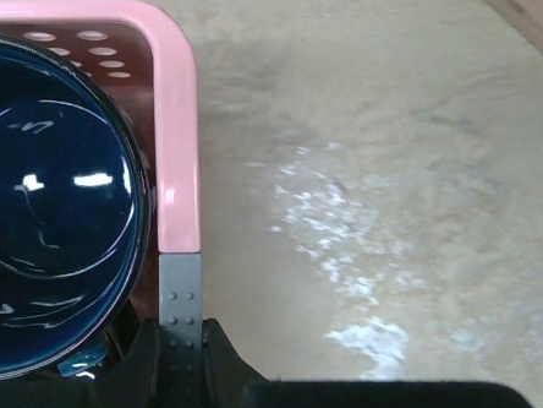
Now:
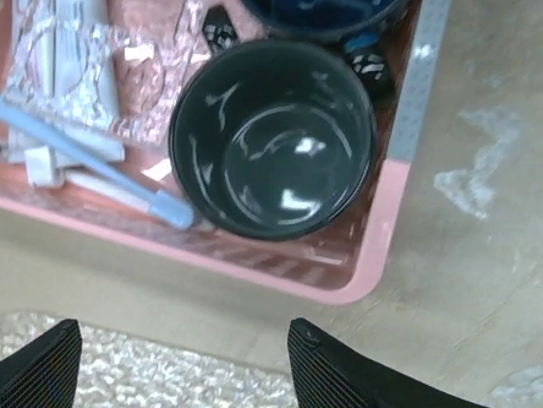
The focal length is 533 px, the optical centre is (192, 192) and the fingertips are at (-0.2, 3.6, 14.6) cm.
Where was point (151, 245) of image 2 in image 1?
out of view
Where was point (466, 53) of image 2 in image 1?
[321, 255]
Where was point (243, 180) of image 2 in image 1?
out of view
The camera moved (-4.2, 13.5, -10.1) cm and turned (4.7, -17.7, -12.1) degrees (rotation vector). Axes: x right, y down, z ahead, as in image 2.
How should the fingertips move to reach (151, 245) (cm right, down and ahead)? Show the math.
Match in image 1: out of view, so can't triangulate
Estimated depth ≈ 25.2 cm
Right of the camera = (x - centre x) · depth / focal length = (151 - 192) · 25.2 / 533 = -1.9 cm
Down from the camera = (y - centre y) · depth / focal length = (245 - 192) · 25.2 / 533 = 2.5 cm
From the fingertips = (right, down, depth) - fingertips = (-1.9, 2.5, 25.2) - (-0.2, 3.6, 14.6) = (-1.7, -1.1, 10.6) cm
Is that point where the fingertips would close? no
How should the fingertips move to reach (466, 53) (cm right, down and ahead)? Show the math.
Match in image 1: (321, 255)
Lens distortion: small
With the camera's turn undone = (321, 255) rotated by (-4.7, 17.7, 12.1) degrees = (494, 360)
Parallax in y = 360 - 53 = 307 px
Pixels from centre = 360 - 192 = 168 px
Depth = (focal length · move down - pixels from centre · move ahead) / parallax = (533 · 13.5 - 168 · (-10.1)) / 307 = (7195.5 - (-1696.8)) / 307 = 8892.3 / 307 = 29.0 cm
Right of the camera ≈ 15.1 cm
Down from the camera ≈ -7.7 cm
From the fingertips = (right, down, depth) - fingertips = (15.1, -7.7, 29.0) - (-0.2, 3.6, 14.6) = (15.3, -11.3, 14.4) cm
Is that point where the fingertips would close? no
